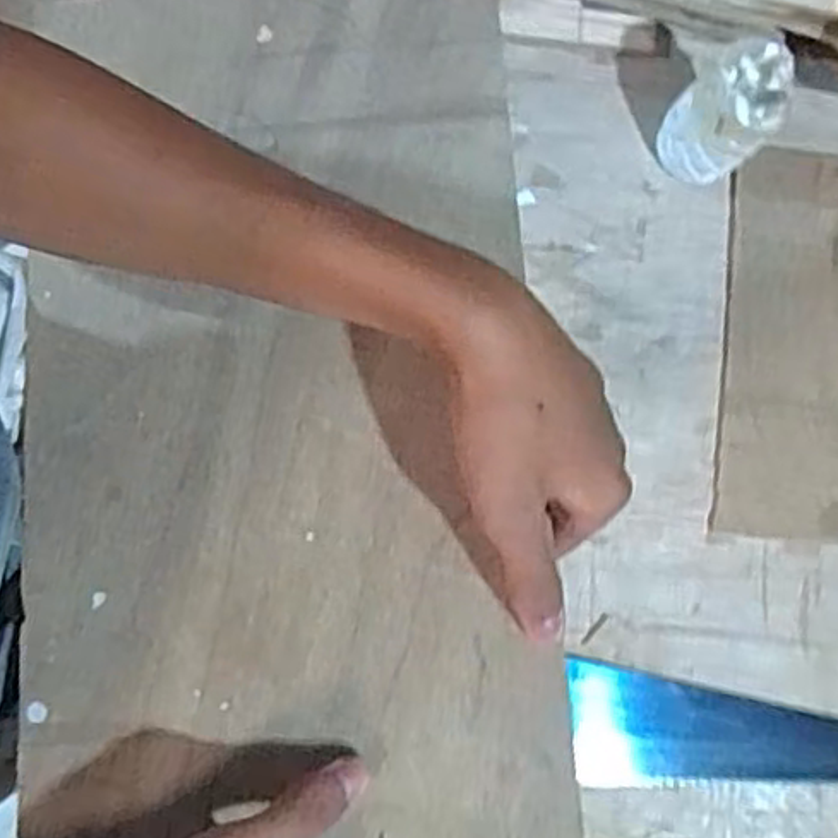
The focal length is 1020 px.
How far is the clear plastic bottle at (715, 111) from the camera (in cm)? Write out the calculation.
Opposite edges: (761, 37), (693, 185)
True span ≈ 11.7 cm
Span in the image = √((761 - 693)² + (185 - 37)²) = 163 px
Depth = focal length × true span / span in the image = 1020 × 11.7 / 163 = 73.2 cm
